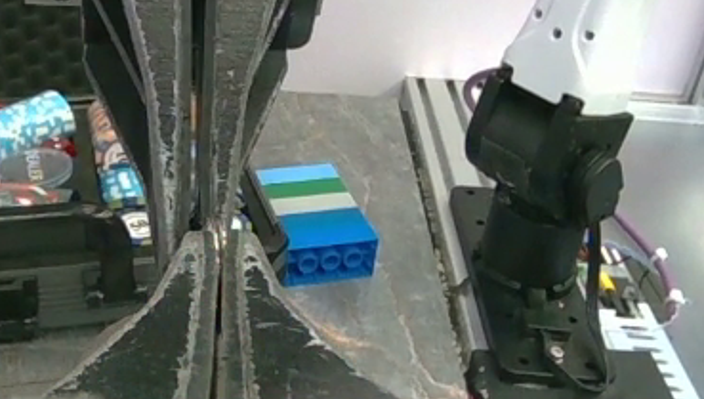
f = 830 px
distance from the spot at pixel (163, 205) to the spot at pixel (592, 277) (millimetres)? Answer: 453 mm
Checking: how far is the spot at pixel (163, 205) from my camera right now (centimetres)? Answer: 16.2 cm
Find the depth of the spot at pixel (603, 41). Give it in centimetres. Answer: 46.1 cm
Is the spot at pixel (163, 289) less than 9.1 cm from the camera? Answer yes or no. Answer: no
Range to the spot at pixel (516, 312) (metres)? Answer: 0.549 m
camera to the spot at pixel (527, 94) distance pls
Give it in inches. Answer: 19.7 in
